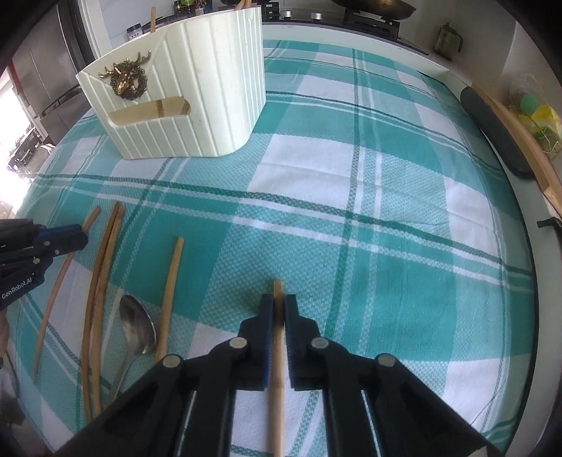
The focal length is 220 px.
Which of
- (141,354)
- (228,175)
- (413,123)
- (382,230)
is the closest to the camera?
(141,354)

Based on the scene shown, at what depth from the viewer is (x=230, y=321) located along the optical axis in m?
0.122

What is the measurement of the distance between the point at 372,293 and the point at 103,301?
0.196m

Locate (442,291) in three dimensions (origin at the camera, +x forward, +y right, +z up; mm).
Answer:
(123, 123, -36)

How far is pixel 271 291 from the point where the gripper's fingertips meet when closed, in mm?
8

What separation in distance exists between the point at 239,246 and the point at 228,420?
0.359 ft

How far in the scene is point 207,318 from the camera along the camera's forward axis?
12.3 cm

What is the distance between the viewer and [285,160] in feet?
0.572

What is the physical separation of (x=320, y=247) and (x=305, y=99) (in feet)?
0.645

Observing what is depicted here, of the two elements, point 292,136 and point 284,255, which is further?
point 292,136

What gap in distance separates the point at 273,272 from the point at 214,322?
0.048 meters

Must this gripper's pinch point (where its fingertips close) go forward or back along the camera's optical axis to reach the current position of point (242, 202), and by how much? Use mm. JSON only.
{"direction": "forward", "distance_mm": 27}

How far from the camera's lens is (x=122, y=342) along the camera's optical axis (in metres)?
0.112

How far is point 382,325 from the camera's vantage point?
11.8cm

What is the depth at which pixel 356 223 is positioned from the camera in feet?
0.485

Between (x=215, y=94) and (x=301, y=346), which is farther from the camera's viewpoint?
(x=215, y=94)

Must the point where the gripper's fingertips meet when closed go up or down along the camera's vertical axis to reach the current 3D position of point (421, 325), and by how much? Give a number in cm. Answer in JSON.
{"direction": "down", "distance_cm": 1.9}

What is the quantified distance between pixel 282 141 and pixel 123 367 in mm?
229

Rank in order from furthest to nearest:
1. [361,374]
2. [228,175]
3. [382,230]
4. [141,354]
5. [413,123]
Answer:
[413,123]
[228,175]
[382,230]
[141,354]
[361,374]

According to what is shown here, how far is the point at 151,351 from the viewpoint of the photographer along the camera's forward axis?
0.358 ft

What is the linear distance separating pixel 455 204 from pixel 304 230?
0.159m

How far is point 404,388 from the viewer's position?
51 millimetres

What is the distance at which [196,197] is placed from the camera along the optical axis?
6.31 inches

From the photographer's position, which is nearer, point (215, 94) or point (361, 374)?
point (361, 374)

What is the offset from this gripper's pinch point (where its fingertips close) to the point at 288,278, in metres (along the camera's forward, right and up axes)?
(0.003, 0.006, 0.014)

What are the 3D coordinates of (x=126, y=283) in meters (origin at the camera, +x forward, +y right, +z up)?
(0.131, -0.113, -0.030)

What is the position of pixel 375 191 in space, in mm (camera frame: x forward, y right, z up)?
(160, 80, 42)
